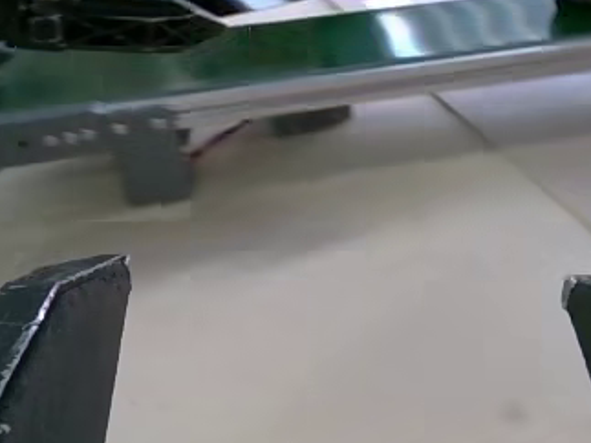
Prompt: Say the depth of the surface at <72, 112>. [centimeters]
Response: The depth is 36.4 cm.

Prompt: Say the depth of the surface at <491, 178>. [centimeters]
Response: The depth is 41.8 cm.

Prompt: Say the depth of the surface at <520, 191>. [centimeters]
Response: The depth is 40.7 cm.

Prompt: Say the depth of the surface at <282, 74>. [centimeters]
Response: The depth is 39.8 cm.

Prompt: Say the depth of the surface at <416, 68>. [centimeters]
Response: The depth is 40.4 cm.

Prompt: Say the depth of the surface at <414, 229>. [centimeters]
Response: The depth is 38.2 cm.

